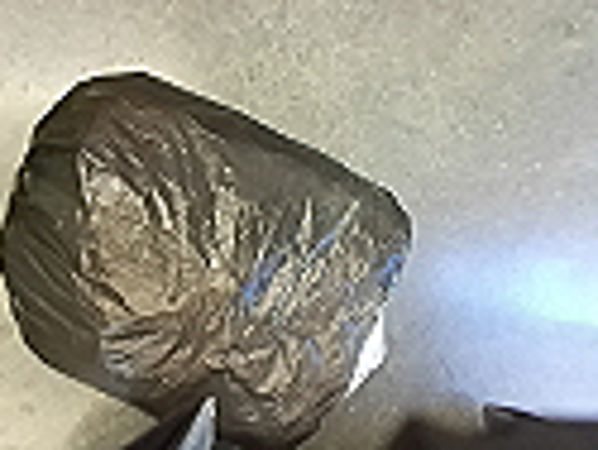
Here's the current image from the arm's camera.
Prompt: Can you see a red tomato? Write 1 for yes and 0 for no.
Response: 0

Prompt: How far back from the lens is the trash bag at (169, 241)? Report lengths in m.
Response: 0.318

